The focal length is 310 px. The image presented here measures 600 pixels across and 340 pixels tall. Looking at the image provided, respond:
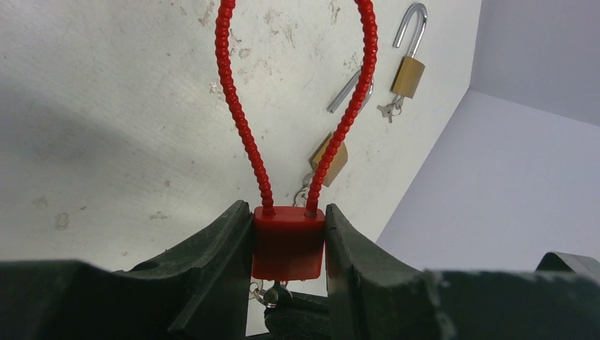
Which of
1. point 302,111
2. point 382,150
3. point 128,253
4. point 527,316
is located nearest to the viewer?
point 527,316

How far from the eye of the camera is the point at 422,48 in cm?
45.7

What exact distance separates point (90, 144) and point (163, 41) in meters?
0.07

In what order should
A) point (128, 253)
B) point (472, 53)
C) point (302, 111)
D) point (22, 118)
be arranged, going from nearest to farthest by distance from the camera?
1. point (22, 118)
2. point (128, 253)
3. point (302, 111)
4. point (472, 53)

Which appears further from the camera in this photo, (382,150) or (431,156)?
(431,156)

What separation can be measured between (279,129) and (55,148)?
17.1cm

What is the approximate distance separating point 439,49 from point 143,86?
1.629 feet

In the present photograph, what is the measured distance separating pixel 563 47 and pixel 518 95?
0.19 m

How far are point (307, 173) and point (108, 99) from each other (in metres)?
0.23

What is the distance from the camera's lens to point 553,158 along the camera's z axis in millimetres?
721

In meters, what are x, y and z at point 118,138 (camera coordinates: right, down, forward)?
(-0.104, -0.020, 0.175)

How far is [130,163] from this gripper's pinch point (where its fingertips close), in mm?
108

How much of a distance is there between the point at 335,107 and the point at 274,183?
10.5 centimetres

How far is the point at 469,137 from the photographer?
2.663 ft

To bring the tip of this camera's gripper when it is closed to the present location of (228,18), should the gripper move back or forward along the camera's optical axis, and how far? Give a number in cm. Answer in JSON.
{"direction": "back", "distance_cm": 3.4}

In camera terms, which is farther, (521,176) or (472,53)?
(521,176)

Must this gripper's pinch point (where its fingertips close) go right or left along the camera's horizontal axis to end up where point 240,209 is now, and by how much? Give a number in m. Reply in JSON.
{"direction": "left", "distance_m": 0.019}

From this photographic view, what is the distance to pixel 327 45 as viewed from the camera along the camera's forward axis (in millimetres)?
282

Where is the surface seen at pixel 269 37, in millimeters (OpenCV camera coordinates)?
(-21, -101, 227)

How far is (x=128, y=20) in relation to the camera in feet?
0.50

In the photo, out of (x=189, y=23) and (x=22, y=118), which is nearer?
(x=22, y=118)

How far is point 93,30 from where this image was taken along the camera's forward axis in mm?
144

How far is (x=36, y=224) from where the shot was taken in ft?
0.53

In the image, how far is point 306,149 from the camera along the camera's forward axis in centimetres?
33.3

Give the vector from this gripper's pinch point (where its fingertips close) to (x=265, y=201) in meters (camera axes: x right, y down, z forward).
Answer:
(-0.010, -0.004, -0.012)

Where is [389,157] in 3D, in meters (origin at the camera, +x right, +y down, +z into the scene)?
(0.166, -0.029, 0.557)

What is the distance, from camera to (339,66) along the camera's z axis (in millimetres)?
311
